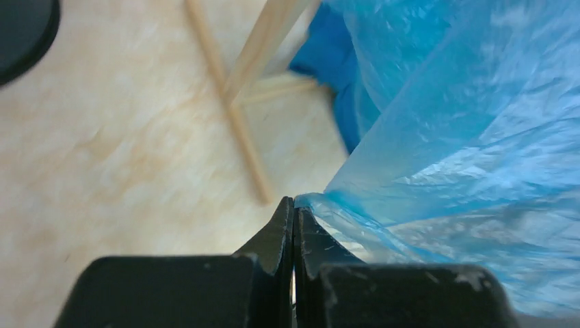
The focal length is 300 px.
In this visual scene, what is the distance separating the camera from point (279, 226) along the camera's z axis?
10.3 cm

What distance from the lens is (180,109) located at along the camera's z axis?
34.5 centimetres

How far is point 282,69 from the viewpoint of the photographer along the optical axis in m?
0.417

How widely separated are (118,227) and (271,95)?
236 millimetres

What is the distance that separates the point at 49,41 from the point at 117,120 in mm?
101

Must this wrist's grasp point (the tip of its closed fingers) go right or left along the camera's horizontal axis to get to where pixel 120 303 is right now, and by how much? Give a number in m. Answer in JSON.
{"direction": "left", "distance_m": 0.018}

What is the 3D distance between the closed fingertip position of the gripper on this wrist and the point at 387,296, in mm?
119

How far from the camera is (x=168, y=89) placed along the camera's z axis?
34.3cm

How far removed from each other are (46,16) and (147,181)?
0.624 feet

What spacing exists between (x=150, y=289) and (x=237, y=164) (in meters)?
0.335

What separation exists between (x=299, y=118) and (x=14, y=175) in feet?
1.019

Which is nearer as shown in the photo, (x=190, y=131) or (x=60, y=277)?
(x=60, y=277)

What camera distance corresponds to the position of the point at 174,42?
357 millimetres

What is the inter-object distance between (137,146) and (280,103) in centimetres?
18.6

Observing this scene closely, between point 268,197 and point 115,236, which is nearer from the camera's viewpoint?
point 115,236

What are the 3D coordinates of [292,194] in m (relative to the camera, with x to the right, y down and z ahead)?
(-0.003, 0.039, 0.386)

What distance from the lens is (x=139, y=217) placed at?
0.305 m

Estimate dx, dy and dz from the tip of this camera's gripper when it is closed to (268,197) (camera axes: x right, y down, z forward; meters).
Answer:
(-0.033, 0.023, 0.220)

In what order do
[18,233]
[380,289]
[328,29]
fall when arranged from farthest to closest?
[328,29] → [18,233] → [380,289]

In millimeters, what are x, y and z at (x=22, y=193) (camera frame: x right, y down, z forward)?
(-251, 27, 269)

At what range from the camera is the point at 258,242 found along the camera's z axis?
0.089 meters

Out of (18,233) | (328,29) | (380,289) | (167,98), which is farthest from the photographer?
(328,29)

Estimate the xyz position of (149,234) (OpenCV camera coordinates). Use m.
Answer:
(-0.152, 0.073, 0.307)

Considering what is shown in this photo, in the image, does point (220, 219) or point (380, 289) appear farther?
point (220, 219)

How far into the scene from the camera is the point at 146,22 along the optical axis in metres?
0.348

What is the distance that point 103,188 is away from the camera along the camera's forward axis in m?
0.297

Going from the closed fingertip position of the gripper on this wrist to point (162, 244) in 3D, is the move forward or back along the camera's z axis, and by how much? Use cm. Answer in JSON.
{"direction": "forward", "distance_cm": 16.1}
